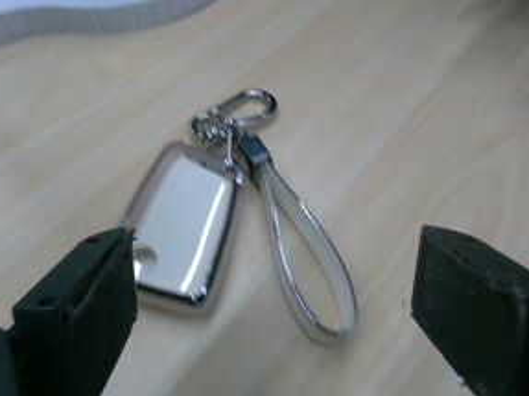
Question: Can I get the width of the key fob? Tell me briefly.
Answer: Approximately 42 mm.

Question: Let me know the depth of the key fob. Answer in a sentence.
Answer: The depth is 153 mm.

